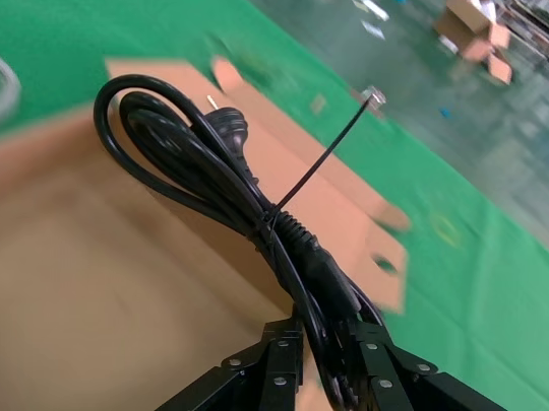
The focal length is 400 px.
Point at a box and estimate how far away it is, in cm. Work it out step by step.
Pixel: (464, 24)
Edges: (444, 11), (493, 49)
Span in pixels = sqrt((493 - 444)**2 + (49 - 11)**2) = 62 px
Physical span ~ 59.7 cm
Depth = focal length * physical span / span in pixels = 400 * 59.7 / 62 = 385.2 cm
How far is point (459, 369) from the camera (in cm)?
37.5
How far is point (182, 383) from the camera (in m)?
0.253
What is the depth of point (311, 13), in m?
3.050
